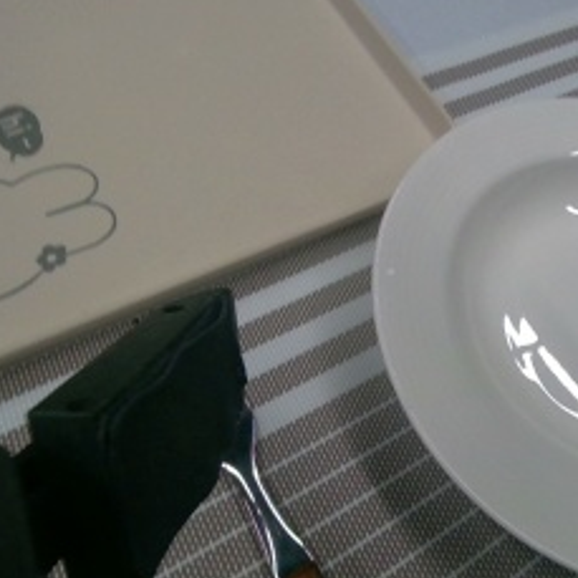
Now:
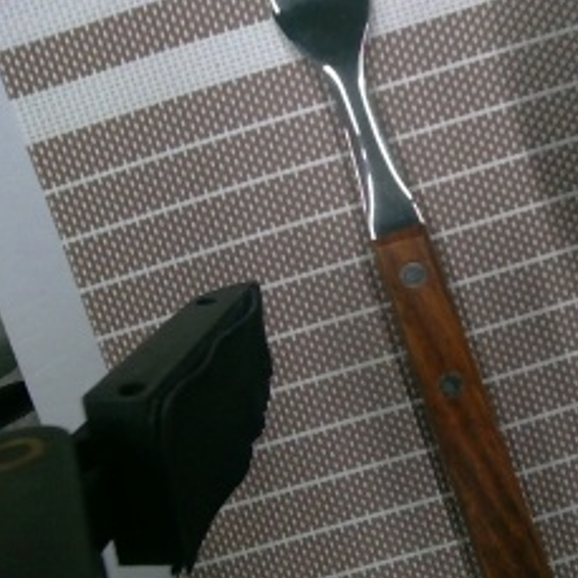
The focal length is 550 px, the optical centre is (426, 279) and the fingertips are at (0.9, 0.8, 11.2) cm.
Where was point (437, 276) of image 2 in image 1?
out of view
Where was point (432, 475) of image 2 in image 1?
out of view
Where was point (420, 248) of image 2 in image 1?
out of view
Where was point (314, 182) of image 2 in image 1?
[228, 552]
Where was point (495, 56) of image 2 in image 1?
[341, 432]
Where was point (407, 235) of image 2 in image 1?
[303, 572]
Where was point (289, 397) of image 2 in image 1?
out of view
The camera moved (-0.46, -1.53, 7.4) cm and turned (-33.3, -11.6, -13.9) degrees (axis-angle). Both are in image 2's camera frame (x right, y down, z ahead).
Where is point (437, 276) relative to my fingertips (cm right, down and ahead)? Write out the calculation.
Match in image 1: out of view, so can't triangulate
Depth ≈ 12.8 cm
Right of the camera = (x - centre x) * depth / focal length = (437 - 426) * 12.8 / 550 = 0.3 cm
Down from the camera = (y - centre y) * depth / focal length = (276 - 279) * 12.8 / 550 = -0.1 cm
Offset = (right, down, depth) - fingertips = (0.3, -0.1, 12.8) - (0.9, 0.8, 11.2) = (-0.6, -0.9, 1.6) cm
Would closing now pinch that exact spot? no
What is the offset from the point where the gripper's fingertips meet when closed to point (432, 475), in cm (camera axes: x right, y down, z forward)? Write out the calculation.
Match in image 1: out of view, so can't triangulate
Depth ≈ 14.3 cm
Right of the camera = (x - centre x) * depth / focal length = (432 - 426) * 14.3 / 550 = 0.2 cm
Down from the camera = (y - centre y) * depth / focal length = (475 - 279) * 14.3 / 550 = 5.1 cm
Offset = (right, down, depth) - fingertips = (0.2, 5.1, 14.3) - (0.9, 0.8, 11.2) = (-0.7, 4.3, 3.1) cm
Would closing now pinch that exact spot? no
